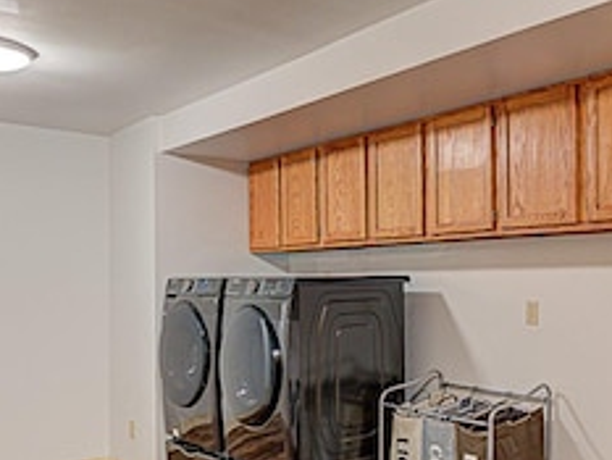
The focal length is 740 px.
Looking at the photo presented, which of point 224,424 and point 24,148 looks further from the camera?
point 24,148

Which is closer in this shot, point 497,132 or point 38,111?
point 497,132

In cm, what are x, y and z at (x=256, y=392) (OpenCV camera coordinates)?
(-22, 83, 382)

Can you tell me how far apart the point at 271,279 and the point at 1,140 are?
7.85ft

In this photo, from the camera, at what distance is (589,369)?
10.1 ft

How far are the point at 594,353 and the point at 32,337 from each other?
3.70 meters

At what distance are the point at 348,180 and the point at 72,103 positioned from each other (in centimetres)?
166

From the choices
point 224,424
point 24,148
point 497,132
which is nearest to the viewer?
point 497,132

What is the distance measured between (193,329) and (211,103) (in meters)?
1.28

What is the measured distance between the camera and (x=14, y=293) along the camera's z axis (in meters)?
5.20

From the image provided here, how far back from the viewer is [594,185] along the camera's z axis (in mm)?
2800

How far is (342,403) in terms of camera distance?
3658 millimetres

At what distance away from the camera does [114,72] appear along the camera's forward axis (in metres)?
3.93

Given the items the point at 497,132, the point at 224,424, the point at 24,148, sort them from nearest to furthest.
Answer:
the point at 497,132
the point at 224,424
the point at 24,148

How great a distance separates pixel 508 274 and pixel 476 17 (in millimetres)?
1431

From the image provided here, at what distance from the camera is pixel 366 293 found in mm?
3783

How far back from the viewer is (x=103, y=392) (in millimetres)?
5440

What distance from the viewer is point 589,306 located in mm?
3092

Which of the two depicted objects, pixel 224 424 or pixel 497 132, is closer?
pixel 497 132

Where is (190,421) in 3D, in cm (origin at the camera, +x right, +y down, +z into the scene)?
(-63, 112, 445)

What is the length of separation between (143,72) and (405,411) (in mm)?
2098

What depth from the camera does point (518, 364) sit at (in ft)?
11.2

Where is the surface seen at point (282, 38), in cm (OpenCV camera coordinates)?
(-7, -81, 327)
